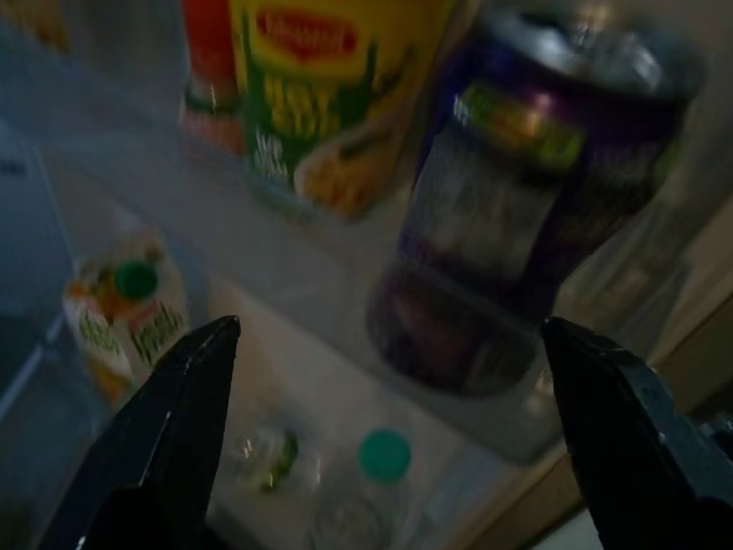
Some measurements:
How far does the camera sit from the surface at 318,479 (centimeters)? Just the number. 41.3
In the actual world, the surface at 215,350 is how far from the surface at 142,402 (centimeters)? Just the number. 1.9
How much distance lies between the surface at 224,334 and the surface at 165,497, point to point (centimeters)? Just the number. 3.8
What's the camera's distance to the surface at 215,350 (centimeters)? Just the number. 9.3
Which is nearer to the camera, would you say: the surface at 224,334 or the surface at 190,438? surface at 190,438
Estimate the true distance between the surface at 660,403 and the surface at 190,438. [centimeters] Just the number. 7.0
depth of the surface at 165,497
[centimeters] Just the number. 6.7
